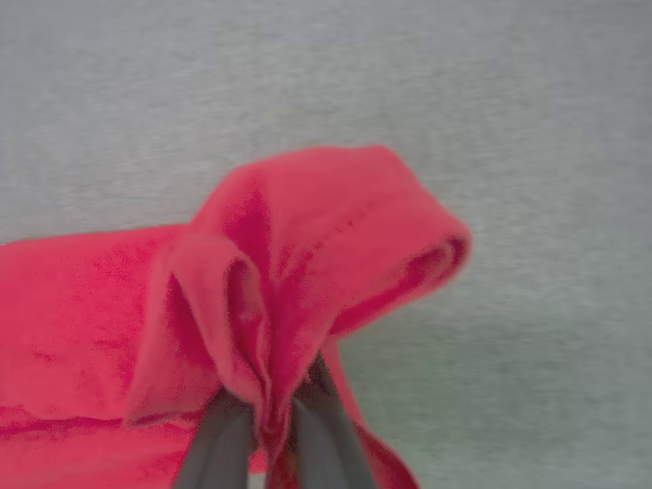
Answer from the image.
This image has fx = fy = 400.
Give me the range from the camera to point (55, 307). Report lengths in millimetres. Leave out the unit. 161
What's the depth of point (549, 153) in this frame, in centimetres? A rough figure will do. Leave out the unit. 18
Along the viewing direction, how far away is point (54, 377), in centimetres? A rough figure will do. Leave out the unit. 15
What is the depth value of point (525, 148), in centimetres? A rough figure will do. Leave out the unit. 18
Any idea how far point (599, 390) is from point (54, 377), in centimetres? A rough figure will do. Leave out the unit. 21
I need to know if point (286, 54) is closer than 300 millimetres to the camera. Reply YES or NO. YES.
